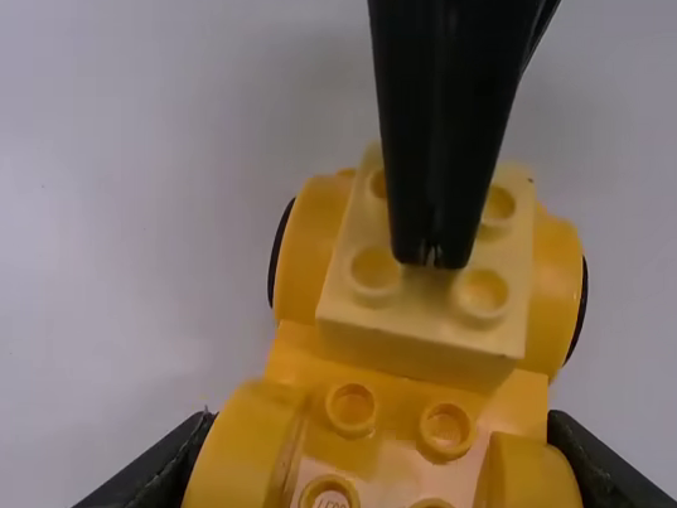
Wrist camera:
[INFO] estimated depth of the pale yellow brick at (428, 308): 0.07 meters.
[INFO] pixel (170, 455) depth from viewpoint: 0.07 meters.
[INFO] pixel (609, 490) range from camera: 0.06 meters.
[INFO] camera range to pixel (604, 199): 0.13 meters.
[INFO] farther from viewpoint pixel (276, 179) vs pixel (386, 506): Pixel (276, 179).
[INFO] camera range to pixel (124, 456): 0.10 meters.
